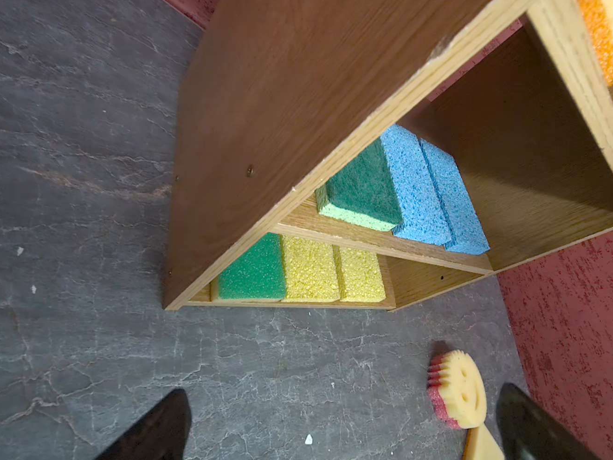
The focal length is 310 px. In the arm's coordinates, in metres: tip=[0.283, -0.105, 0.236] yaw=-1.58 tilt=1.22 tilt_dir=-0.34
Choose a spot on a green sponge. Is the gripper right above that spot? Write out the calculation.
Green sponge: pixel (358, 198)
Where the gripper would land: (135, 445)
Gap right in the picture ≈ 0.048 m
Gap up in the picture ≈ 0.123 m
Picture right, in the arm's axes = (cos(yaw), sin(yaw)) = (cos(-1.58), sin(-1.58)) = (-0.009, -1.000)
Picture up, in the arm's axes = (-sin(yaw), cos(yaw)) = (1.000, -0.009)
Move = gap right * picture right + gap up * picture up = 0.048 * (-0.009, -1.000) + 0.123 * (1.000, -0.009) = (0.123, -0.049) m
Goal = tip + move = (0.283, -0.105) + (0.123, -0.049) = (0.406, -0.154) m
Distance to move = sqrt(0.123^2 + (-0.049)^2) = 0.132 m
Lined up (within 0.02 m)? 0.132 >= 0.02, so no
